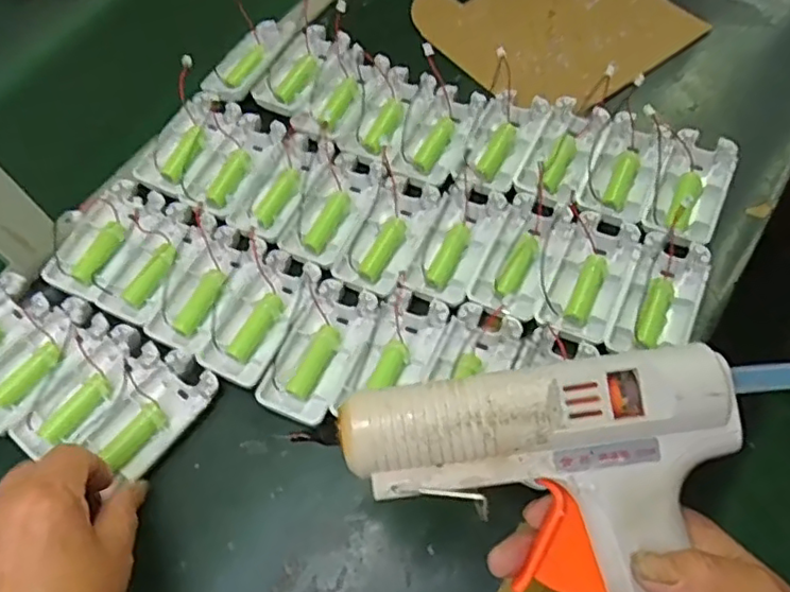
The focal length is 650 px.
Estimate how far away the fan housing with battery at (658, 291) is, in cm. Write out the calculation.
Edges: (663, 231), (622, 351)
Actual span ≈ 7.9 cm
Span in the image = √((663 − 622)² + (351 − 231)²) = 127 px
Distance from the camera = focal length × actual span ÷ span in the image = 650 × 7.9 ÷ 127 = 40.4 cm
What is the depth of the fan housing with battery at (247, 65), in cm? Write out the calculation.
Edges: (292, 22), (221, 100)
Actual span ≈ 8.7 cm
Span in the image = √((292 − 221)² + (100 − 22)²) = 105 px
Distance from the camera = focal length × actual span ÷ span in the image = 650 × 8.7 ÷ 105 = 53.9 cm
